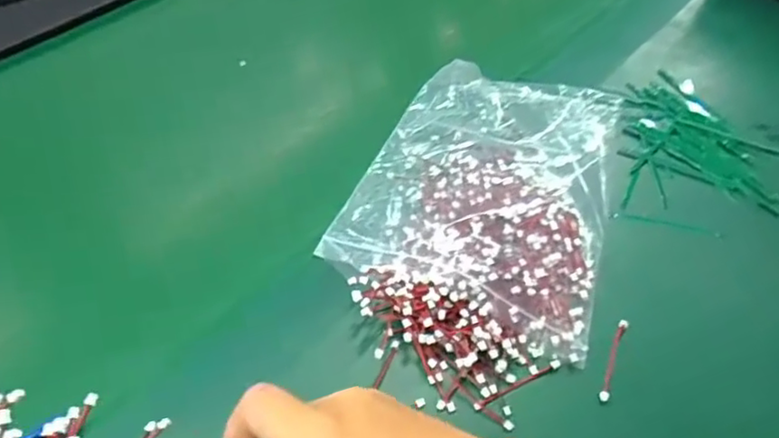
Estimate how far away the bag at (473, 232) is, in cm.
42.8
